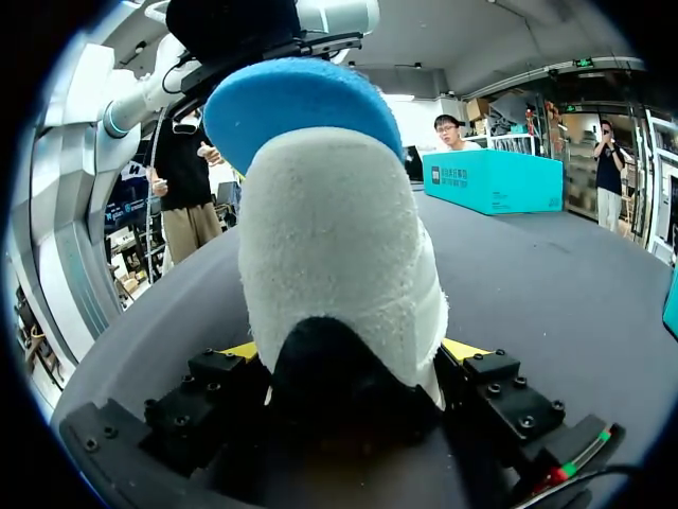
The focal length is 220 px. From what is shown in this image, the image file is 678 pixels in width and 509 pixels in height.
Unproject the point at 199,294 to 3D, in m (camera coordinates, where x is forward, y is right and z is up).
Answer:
(0.225, -0.193, -0.041)

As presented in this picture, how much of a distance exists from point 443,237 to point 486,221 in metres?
0.137

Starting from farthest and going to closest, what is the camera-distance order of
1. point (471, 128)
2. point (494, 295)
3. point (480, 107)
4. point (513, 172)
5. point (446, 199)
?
point (471, 128), point (480, 107), point (446, 199), point (513, 172), point (494, 295)

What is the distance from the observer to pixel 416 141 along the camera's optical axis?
13.524 ft

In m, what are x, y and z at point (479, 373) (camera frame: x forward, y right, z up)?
(0.060, 0.042, -0.038)

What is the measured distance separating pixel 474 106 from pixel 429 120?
111.0cm

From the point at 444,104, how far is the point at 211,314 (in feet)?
18.487

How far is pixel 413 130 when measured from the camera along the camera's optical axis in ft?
13.347

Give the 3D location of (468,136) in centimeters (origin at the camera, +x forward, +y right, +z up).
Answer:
(397.7, 254.2, 280.7)

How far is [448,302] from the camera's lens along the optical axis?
168 mm

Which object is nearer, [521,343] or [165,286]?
[521,343]

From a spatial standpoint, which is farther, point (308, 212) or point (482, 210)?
point (482, 210)

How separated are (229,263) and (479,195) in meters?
0.500

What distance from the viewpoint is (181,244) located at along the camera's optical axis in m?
0.905

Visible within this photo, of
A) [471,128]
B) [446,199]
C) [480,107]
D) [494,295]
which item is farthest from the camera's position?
[471,128]

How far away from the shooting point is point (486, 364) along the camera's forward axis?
2.55 inches

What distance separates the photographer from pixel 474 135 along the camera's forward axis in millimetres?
3835

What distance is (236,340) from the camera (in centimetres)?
14.8

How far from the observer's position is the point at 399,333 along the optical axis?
61 millimetres

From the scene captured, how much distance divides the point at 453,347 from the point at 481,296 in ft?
0.319

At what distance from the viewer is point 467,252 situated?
249 mm

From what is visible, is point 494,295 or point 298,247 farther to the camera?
point 494,295

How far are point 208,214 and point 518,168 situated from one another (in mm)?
1411
